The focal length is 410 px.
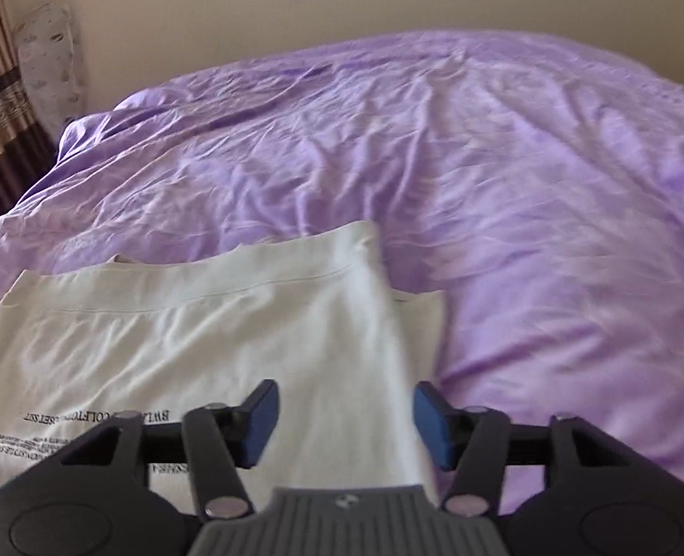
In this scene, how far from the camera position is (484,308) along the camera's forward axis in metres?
0.284

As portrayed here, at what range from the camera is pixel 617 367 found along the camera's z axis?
19.5 centimetres

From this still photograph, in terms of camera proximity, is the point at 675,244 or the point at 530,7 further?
the point at 530,7

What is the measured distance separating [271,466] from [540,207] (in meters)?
0.315

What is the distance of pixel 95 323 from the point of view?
373 mm

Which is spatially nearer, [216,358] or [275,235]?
[216,358]

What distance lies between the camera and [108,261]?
0.427 meters

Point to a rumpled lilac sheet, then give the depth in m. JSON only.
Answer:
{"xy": [544, 188], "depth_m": 0.367}

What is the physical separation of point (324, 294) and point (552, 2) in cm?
187.2

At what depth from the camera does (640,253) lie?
26.7 centimetres

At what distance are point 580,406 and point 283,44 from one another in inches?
71.66

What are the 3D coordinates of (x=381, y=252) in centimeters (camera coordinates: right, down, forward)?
(3.7, -2.4, 38.0)

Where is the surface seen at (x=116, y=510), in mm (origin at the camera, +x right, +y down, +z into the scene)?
(-36, 36, 49)

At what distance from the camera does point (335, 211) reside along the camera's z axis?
42.5 centimetres

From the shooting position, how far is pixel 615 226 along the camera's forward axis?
0.962 ft

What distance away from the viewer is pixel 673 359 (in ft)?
0.624

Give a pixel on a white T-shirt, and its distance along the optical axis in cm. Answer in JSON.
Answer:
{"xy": [223, 340], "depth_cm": 32.6}

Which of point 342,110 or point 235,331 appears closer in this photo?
point 235,331

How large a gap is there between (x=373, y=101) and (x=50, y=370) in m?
0.618
